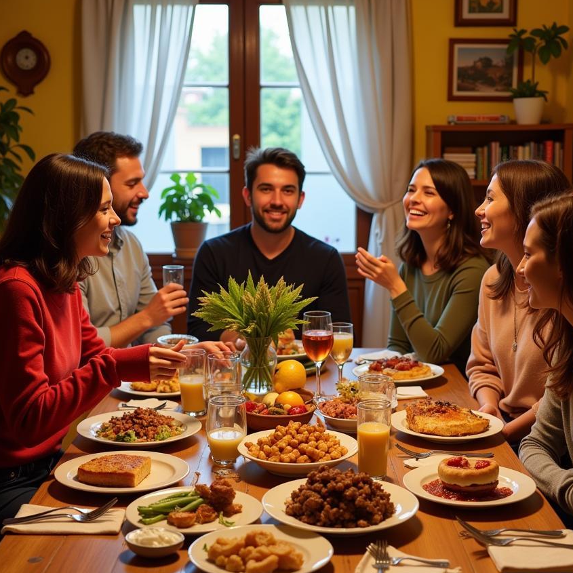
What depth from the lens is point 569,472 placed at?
5.69 ft

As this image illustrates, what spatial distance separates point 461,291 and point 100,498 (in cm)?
170

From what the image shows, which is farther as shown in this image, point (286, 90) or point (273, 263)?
point (286, 90)

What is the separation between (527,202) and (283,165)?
122 centimetres

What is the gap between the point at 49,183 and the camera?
213cm

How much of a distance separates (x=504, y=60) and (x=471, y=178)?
0.76 metres

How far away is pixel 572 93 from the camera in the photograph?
5006 mm

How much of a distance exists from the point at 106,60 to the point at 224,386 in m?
3.50

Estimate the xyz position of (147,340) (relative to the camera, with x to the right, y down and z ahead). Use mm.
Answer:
(-538, 210, 3374)

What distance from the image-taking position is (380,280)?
2.92 metres

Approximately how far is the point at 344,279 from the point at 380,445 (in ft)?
6.19

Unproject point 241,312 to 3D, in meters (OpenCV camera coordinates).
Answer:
(-0.11, 0.07, 2.23)

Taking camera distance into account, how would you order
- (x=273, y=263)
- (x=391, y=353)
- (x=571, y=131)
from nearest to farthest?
1. (x=391, y=353)
2. (x=273, y=263)
3. (x=571, y=131)

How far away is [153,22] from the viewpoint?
500 cm

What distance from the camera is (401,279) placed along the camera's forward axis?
3.00 meters

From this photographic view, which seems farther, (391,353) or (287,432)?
(391,353)

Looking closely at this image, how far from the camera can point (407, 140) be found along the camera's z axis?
5.05 m

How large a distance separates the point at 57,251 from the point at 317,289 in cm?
154

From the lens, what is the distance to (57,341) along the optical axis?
215cm

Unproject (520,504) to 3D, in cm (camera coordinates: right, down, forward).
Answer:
(44, 41, 163)

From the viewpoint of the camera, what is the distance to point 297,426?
6.04ft

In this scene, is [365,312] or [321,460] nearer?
[321,460]

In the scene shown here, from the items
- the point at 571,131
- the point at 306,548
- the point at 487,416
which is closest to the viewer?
the point at 306,548
